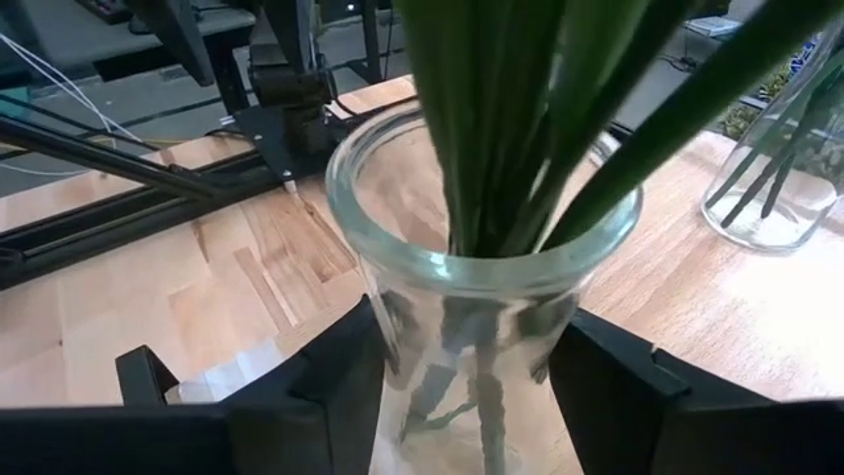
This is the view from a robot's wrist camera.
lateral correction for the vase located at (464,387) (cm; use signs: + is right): -0.3
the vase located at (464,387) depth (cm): 8.6
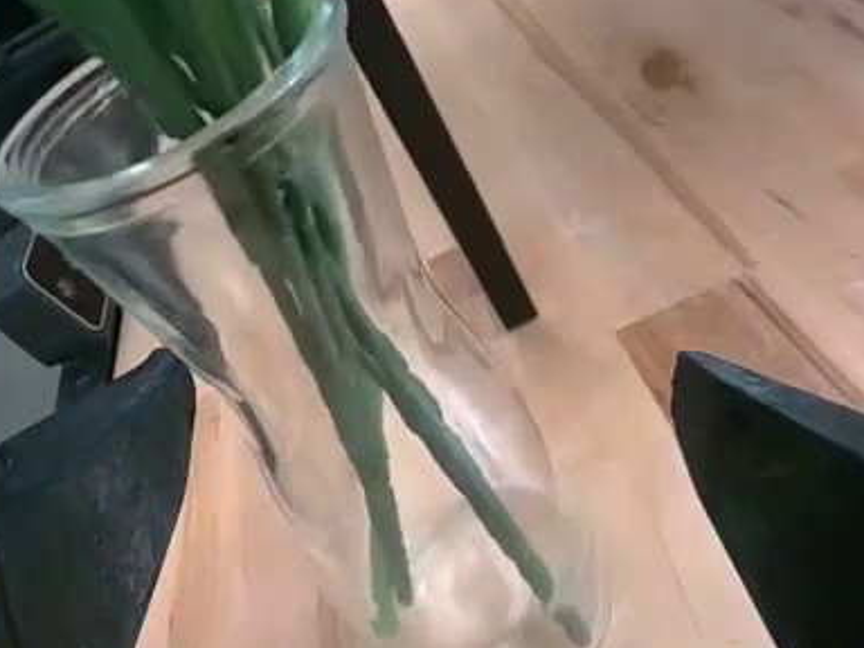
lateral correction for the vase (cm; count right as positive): -2.9
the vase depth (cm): 9.1
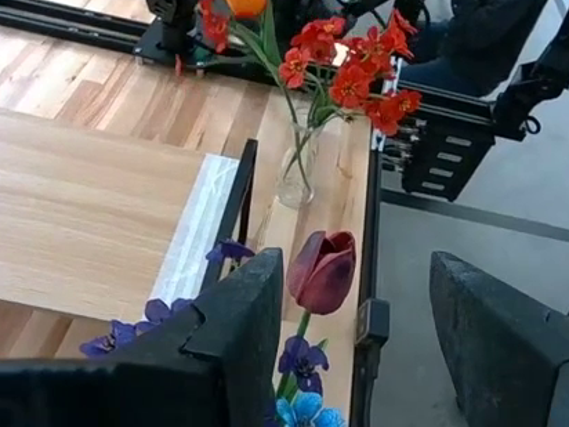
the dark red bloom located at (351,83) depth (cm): 40.8
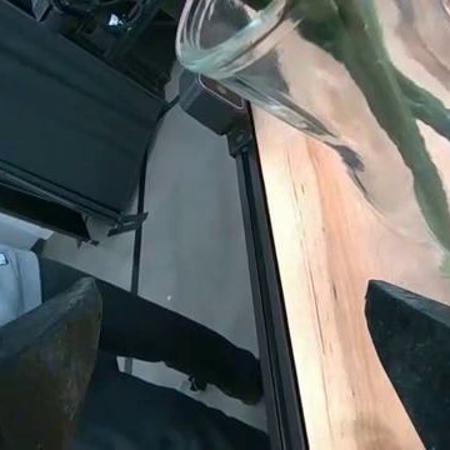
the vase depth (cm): 8.2
